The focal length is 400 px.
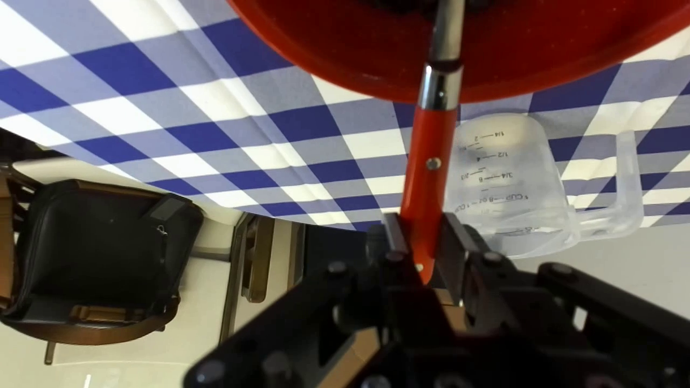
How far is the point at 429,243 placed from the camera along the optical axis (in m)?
0.161

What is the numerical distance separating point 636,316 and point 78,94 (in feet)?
1.041

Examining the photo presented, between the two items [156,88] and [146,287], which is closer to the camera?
[156,88]

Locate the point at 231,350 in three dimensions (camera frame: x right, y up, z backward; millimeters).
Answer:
(-25, -35, -87)

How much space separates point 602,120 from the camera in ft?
0.931

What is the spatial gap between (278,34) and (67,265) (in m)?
0.910

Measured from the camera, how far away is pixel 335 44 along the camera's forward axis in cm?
16.0

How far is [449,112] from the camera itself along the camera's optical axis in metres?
0.136

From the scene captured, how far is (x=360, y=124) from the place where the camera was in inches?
11.60

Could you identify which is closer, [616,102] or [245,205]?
[616,102]

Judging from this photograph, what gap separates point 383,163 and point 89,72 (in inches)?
8.88

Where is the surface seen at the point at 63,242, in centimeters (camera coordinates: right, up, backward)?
(-57.5, -10.0, -81.1)

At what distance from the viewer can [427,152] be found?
14.4 centimetres

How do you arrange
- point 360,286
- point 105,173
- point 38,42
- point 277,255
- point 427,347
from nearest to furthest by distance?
point 427,347 < point 360,286 < point 38,42 < point 105,173 < point 277,255

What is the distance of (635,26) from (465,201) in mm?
136

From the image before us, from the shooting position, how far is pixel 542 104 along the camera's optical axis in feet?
0.881

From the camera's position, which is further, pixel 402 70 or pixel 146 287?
pixel 146 287

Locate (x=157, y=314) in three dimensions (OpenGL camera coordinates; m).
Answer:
(-0.481, -0.312, -1.016)

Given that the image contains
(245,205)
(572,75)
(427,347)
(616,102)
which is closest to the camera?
(427,347)

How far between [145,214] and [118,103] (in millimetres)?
706

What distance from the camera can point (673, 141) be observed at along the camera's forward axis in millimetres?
305

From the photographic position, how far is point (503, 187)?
9.56 inches
